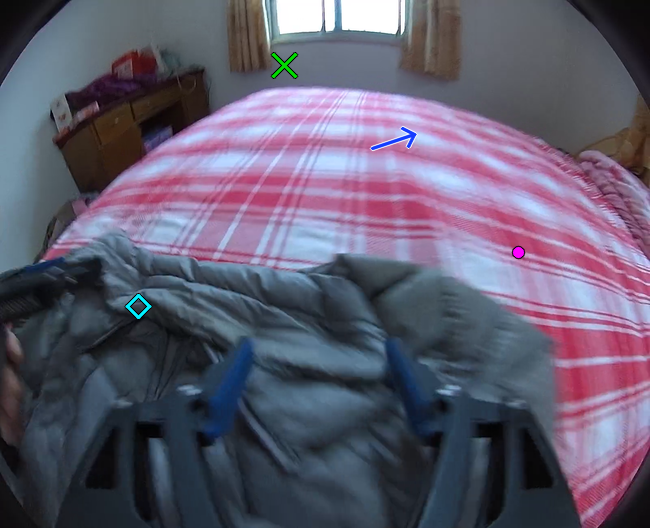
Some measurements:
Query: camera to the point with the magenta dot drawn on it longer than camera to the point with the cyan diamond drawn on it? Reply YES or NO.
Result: YES
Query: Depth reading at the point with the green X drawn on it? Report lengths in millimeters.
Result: 1313 mm
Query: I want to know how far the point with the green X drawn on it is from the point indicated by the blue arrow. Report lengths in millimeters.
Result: 1592 mm
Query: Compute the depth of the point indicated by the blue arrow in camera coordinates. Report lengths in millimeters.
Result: 423 mm
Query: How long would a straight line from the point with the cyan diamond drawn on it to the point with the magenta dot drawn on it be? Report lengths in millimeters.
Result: 368 mm
